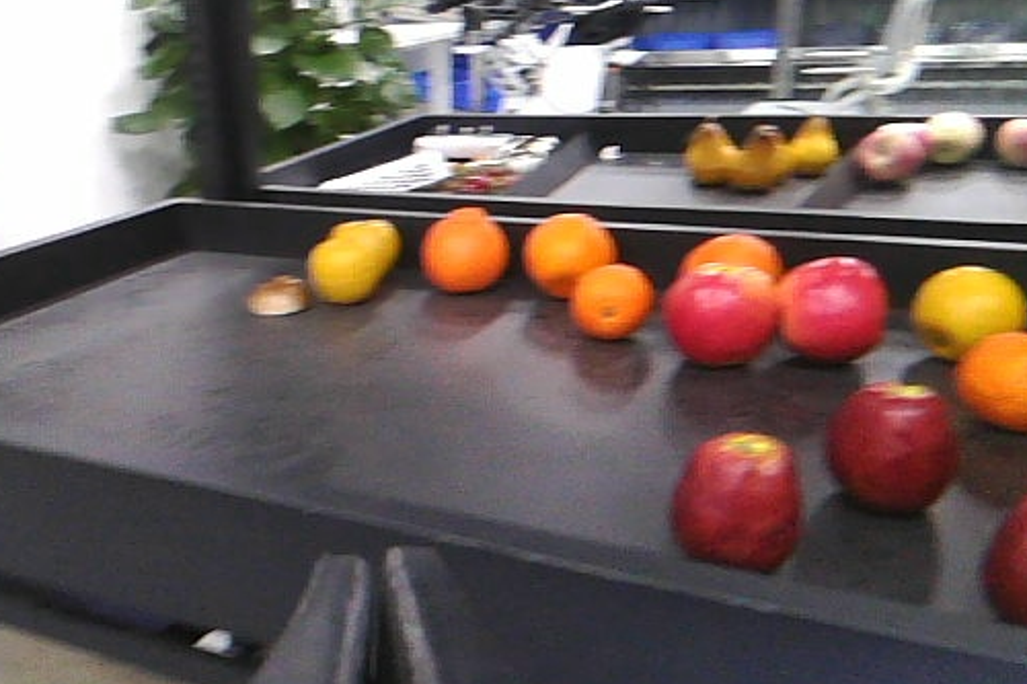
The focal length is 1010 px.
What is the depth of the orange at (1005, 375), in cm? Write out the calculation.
True size ≈ 7.0 cm
Edge pixels: (1005, 333), (1005, 428)
Size in pixels = 428 - 333 = 95 px
Distance from the camera = focal length × true size / size in pixels = 1010 × 7.0 / 95 = 74.4 cm
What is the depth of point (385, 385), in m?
0.922
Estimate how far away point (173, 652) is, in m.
0.757
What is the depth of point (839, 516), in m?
0.664
